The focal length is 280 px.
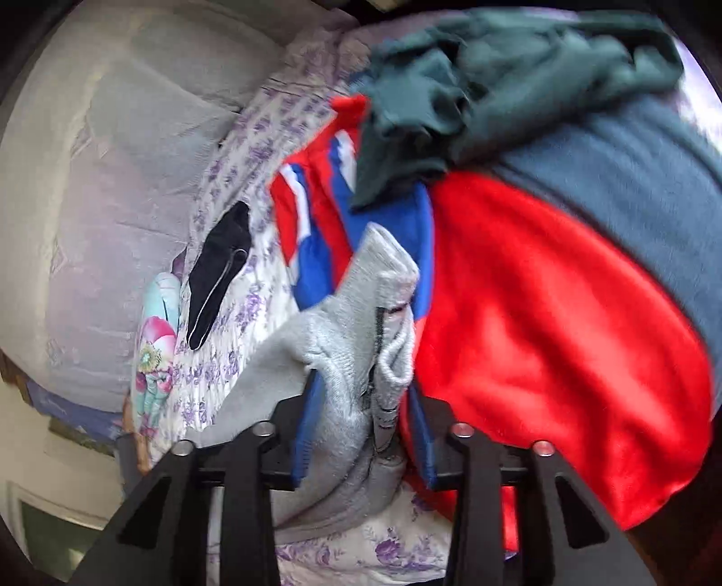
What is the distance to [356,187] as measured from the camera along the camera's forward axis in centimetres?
23.3

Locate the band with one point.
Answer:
[393, 271]

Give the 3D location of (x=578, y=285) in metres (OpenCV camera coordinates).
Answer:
(0.095, -0.009, 0.094)

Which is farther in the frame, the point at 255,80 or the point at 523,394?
the point at 255,80

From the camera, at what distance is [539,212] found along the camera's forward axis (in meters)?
0.114

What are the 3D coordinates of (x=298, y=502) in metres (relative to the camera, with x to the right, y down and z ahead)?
(-0.036, 0.110, 0.124)

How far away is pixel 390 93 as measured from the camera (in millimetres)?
157

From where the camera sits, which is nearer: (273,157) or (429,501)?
(429,501)

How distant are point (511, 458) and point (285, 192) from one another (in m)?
0.381

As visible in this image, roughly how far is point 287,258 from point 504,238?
249mm

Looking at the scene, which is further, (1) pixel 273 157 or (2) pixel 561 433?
(1) pixel 273 157

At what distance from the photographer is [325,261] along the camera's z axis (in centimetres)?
26.1

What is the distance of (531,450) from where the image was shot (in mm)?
64

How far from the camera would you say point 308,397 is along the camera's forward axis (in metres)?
0.096

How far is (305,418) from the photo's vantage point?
0.086 metres

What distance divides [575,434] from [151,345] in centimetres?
82.8

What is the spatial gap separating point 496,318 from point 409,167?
12.2 centimetres

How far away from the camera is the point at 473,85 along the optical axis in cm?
14.0
